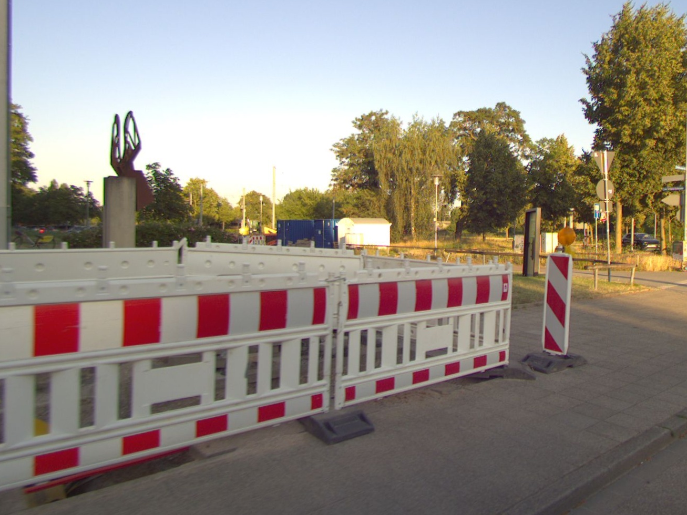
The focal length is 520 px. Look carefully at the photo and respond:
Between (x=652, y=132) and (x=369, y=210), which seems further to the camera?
(x=369, y=210)

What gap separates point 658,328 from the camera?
7.44 m

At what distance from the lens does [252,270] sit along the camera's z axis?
20.7 feet

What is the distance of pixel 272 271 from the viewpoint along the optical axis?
20.6 ft

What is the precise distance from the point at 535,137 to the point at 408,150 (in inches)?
683

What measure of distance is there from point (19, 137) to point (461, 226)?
161 ft

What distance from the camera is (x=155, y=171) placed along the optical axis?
1559 inches

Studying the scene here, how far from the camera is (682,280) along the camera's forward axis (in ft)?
48.9

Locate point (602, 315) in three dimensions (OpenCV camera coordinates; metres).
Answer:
(4.38, 0.94, 8.49)

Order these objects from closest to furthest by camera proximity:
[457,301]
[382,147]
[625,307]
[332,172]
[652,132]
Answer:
[457,301] → [625,307] → [652,132] → [382,147] → [332,172]

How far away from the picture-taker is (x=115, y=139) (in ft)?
54.7

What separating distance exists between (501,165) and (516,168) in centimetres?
148

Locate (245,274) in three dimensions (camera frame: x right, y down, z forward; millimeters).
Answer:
(-1062, 176, 5918)

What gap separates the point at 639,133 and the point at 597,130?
3.30 meters

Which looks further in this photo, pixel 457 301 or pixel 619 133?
pixel 619 133

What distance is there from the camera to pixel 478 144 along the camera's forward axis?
143 ft

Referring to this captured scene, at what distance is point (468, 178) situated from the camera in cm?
4209

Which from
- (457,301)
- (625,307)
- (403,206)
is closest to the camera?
(457,301)

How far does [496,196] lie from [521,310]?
118 ft

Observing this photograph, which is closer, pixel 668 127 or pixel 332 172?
pixel 668 127

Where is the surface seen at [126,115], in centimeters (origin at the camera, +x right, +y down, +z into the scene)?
(-619, -395, 1565)

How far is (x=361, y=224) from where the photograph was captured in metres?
39.3

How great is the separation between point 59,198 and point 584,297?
72095 mm
